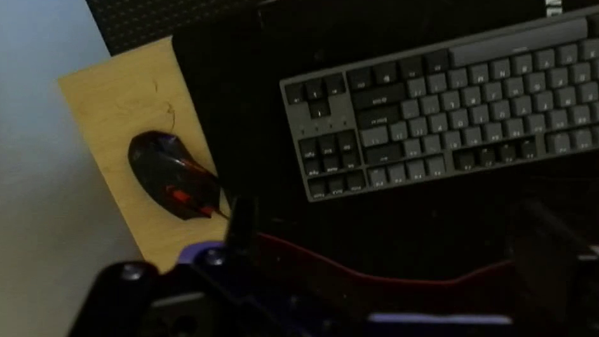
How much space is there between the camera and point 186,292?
112 mm

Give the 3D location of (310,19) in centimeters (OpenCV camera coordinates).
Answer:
(1.1, -14.2, 44.3)

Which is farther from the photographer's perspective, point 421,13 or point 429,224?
point 429,224

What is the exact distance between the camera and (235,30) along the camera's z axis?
1.492ft

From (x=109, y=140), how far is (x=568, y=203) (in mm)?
492

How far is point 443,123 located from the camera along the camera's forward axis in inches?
17.15

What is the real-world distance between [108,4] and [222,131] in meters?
0.940

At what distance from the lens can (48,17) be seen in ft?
3.460

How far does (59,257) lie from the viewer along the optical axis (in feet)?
2.944

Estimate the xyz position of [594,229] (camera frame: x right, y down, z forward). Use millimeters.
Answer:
(308, 63, 487)

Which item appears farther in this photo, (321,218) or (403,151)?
(321,218)

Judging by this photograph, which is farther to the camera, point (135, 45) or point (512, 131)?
point (135, 45)

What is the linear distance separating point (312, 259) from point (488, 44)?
0.294 m

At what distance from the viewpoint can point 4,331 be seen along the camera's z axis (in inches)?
29.33

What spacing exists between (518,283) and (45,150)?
87.5cm

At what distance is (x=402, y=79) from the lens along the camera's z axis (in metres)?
0.430

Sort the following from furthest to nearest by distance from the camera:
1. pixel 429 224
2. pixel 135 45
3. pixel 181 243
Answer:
pixel 135 45 → pixel 181 243 → pixel 429 224

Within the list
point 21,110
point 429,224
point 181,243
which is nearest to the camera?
point 429,224

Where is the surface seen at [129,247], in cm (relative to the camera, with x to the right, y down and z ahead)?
(-40.8, 18.9, 112.4)

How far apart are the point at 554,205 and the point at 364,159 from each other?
20.6 cm

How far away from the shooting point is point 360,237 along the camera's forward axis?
20.51 inches

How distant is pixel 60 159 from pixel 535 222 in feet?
3.295

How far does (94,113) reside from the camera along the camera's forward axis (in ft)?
1.657
